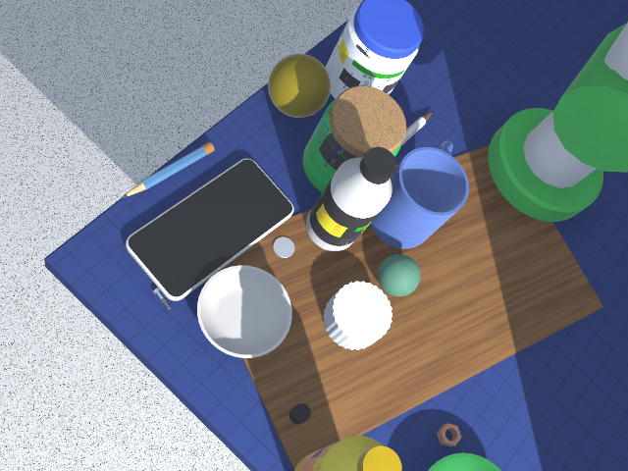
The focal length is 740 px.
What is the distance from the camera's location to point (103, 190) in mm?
1494

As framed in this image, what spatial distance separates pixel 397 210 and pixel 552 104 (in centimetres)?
32.6

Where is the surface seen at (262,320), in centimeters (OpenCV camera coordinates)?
(-4.9, 8.1, 70.2)

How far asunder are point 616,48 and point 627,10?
414mm

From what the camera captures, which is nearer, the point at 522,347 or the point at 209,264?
the point at 209,264

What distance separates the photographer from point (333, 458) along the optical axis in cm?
56.4

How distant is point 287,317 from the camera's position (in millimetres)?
697

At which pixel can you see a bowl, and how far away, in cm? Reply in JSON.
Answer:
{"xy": [244, 311], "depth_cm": 70.1}

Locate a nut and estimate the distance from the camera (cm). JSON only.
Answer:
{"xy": [454, 435], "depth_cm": 71.4}

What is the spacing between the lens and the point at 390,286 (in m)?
0.726

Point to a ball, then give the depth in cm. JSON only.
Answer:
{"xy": [299, 85], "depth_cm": 75.2}

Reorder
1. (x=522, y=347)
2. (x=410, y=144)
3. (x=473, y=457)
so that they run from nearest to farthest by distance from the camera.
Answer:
(x=473, y=457) → (x=522, y=347) → (x=410, y=144)

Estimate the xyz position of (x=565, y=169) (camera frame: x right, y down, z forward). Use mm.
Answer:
(270, -71, 790)

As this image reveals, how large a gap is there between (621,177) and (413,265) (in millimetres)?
349

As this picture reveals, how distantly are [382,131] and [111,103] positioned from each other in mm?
1019

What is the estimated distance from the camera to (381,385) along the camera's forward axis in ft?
2.346

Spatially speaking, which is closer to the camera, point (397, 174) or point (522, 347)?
point (397, 174)

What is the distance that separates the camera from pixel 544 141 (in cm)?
79.3

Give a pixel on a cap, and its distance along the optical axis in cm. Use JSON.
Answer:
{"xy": [299, 413], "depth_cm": 66.7}

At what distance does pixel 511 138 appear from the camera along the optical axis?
0.832m

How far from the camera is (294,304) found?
0.722m
